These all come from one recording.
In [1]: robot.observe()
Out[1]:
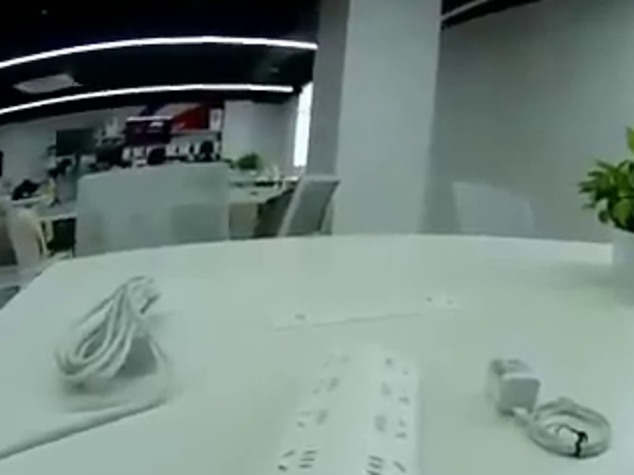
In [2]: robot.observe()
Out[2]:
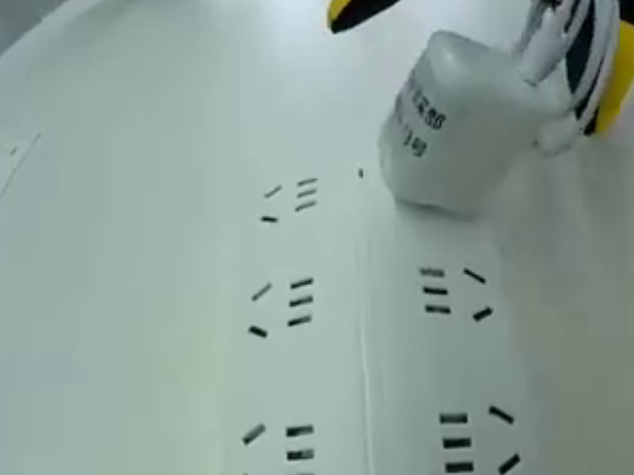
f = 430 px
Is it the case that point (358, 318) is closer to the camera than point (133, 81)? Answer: Yes
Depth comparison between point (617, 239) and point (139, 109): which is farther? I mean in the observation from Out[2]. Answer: Point (139, 109)
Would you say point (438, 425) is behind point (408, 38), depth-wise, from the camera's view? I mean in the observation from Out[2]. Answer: No
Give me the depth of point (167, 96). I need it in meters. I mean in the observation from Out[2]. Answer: 0.30 m
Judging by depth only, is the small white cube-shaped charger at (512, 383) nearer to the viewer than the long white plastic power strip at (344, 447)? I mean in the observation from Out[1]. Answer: No
